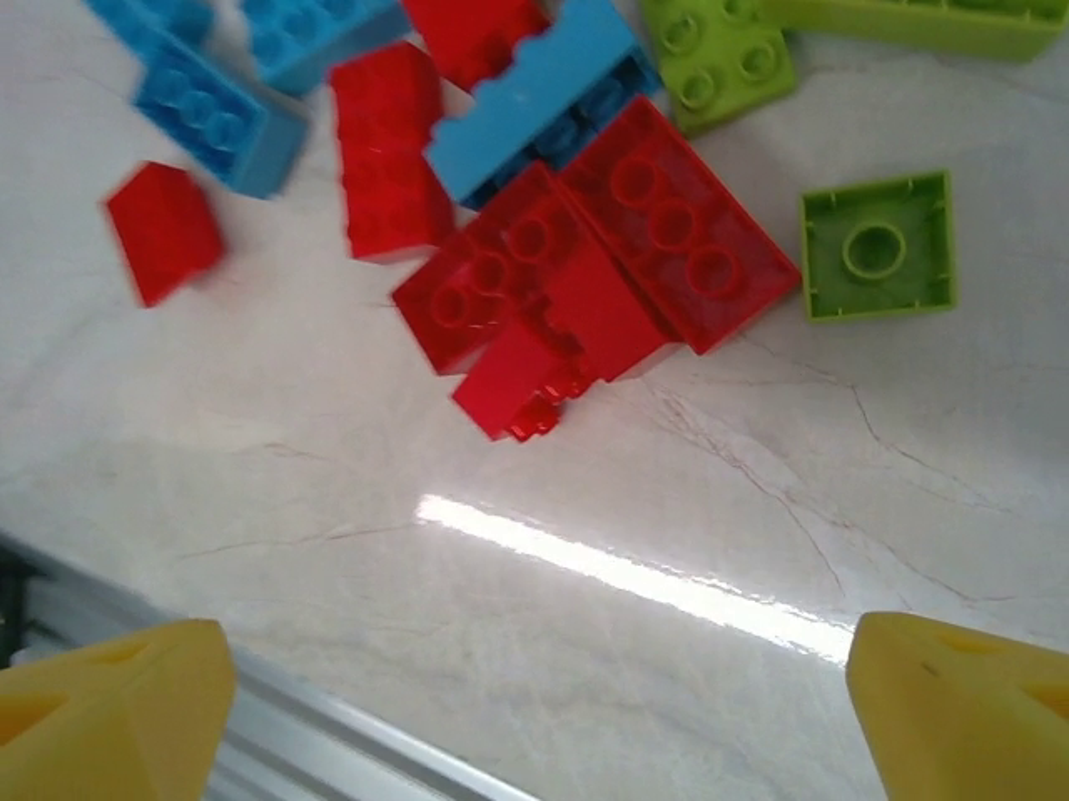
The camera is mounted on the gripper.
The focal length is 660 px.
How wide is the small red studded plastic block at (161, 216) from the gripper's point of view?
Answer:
~3.7 cm.
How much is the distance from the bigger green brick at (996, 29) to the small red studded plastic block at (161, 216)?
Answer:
~26.4 cm.
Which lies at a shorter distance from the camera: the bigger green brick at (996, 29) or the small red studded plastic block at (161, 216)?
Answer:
The bigger green brick.
